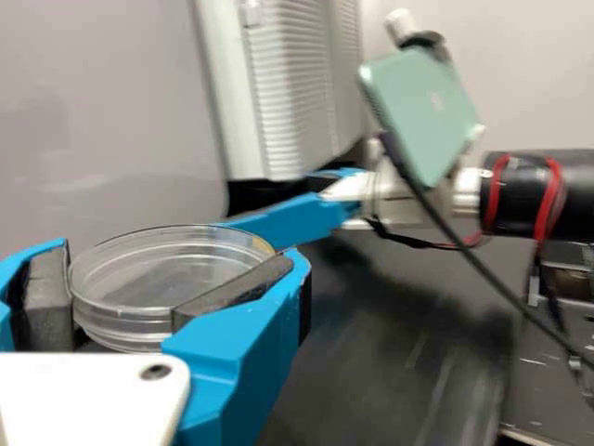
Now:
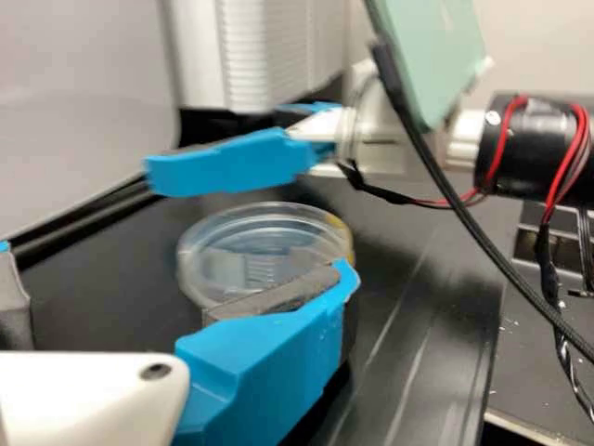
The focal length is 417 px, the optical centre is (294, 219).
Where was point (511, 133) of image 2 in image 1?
[503, 184]
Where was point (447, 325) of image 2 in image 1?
[468, 348]
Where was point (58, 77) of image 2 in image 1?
[137, 167]
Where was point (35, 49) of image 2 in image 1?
[120, 147]
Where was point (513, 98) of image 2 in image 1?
[501, 157]
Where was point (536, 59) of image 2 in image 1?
[544, 110]
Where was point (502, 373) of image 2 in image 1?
[540, 406]
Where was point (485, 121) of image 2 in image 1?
[480, 176]
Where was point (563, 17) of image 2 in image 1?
[563, 71]
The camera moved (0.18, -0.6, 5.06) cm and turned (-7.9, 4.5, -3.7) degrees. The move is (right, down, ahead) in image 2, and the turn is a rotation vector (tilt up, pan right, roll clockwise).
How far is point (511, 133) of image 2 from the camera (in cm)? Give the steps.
Same point in image 1: (503, 184)
Lens distortion: small
With the camera's turn undone = (503, 184) rotated by (7.9, -4.5, 3.7) degrees = (471, 140)
Shift in x = 471 - 511 = -40 px
Pixels from centre = 471 - 294 = 177 px
Depth = (focal length * move right - pixels from centre * move ahead) / shift = (417 * 0.18 - 177 * 5.06) / (-40) = (75.06 - 895.62) / (-40) = -820.56 / (-40) = 20.5 cm
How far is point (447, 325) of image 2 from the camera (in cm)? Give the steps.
Same point in image 1: (468, 348)
Lens distortion: small
With the camera's turn undone = (468, 348) rotated by (7.9, -4.5, 3.7) degrees = (419, 294)
Shift in y = 294 - 325 = -31 px
Pixels from centre = 294 - 219 = 75 px
Depth = (focal length * move down - pixels from centre * move ahead) / shift = (417 * (-0.6) - 75 * 5.06) / (-31) = (-250.2 - 379.5) / (-31) = -629.7 / (-31) = 20.3 cm
